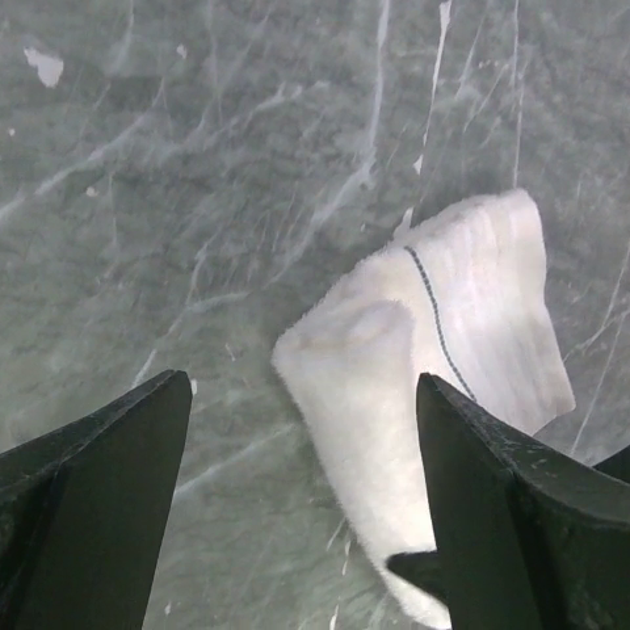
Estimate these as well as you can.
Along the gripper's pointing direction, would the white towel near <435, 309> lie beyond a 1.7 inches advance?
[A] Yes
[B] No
[A]
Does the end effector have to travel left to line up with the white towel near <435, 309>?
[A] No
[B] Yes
[A]
